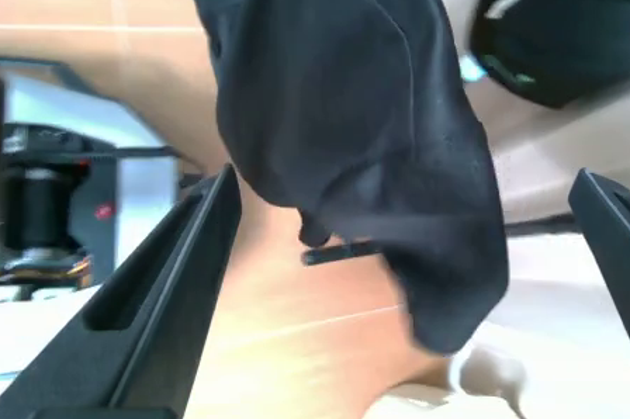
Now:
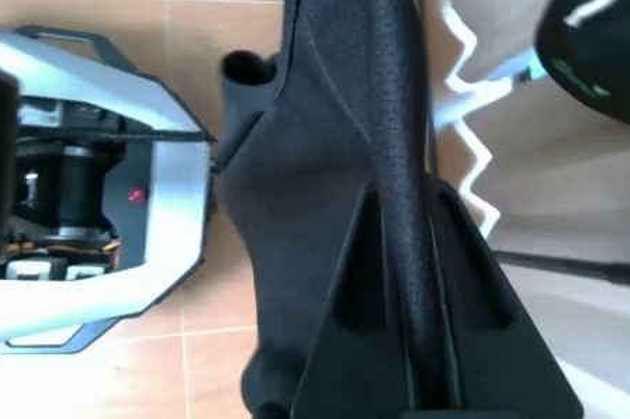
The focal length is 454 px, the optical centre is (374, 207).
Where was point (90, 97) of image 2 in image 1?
[54, 120]
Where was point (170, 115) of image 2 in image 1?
[133, 133]
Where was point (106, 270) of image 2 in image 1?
[75, 289]
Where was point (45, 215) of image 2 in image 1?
[10, 240]
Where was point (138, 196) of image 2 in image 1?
[105, 213]
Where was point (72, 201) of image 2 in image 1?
[37, 223]
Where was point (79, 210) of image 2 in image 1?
[45, 231]
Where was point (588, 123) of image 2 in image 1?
[521, 115]
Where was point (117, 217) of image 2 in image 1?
[86, 234]
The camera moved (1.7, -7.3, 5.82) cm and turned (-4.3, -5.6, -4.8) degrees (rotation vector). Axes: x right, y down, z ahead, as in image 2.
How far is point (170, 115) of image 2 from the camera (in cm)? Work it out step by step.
Same point in image 1: (133, 133)
Lens distortion: small
Corrected for the turn = (133, 133) rotated by (4.3, 5.6, 4.8) degrees = (192, 84)
Shift in y = 84 − 115 = -31 px
Pixels from centre = 84 − 207 = -123 px
Depth = (focal length × move down − pixels from centre × move ahead) / shift = (454 × (-7.3) − (-123) × 5.82) / (-31) = (-3314.2 − (-715.86)) / (-31) = -2598.34 / (-31) = 83.8 cm
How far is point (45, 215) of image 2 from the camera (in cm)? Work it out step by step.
Same point in image 1: (10, 240)
Lens distortion: too large to triangulate
Depth ≈ 81.6 cm
